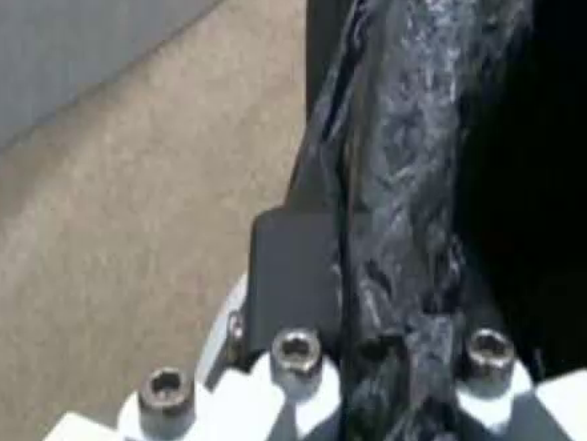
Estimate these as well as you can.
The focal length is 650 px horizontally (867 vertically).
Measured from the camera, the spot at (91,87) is 66 cm away.
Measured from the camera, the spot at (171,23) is 71 cm away.
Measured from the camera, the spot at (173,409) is 9 cm away.
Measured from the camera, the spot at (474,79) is 11 cm away.
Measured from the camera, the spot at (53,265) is 56 cm away.
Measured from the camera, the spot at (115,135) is 65 cm away.
